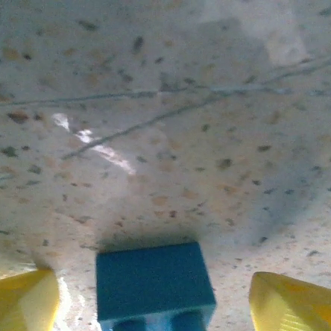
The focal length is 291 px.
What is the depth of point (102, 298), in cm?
7.6
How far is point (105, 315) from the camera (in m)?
0.073
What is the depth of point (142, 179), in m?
0.065
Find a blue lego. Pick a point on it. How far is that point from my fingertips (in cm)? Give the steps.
Where the fingertips would meet: at (153, 284), depth ~ 9.3 cm
Blue lego: at (155, 295), depth ~ 7.7 cm
Ahead = object depth - fingertip depth = 7.7 - 9.3 = -1.6 cm
Right of the fingertips ~ 0.0 cm
Down from the fingertips ~ -0.3 cm
Distance = sqrt(ahead**2 + right**2 + down**2) = sqrt((-1.6)**2 + 0.0**2 + (-0.3)**2) = 1.6 cm
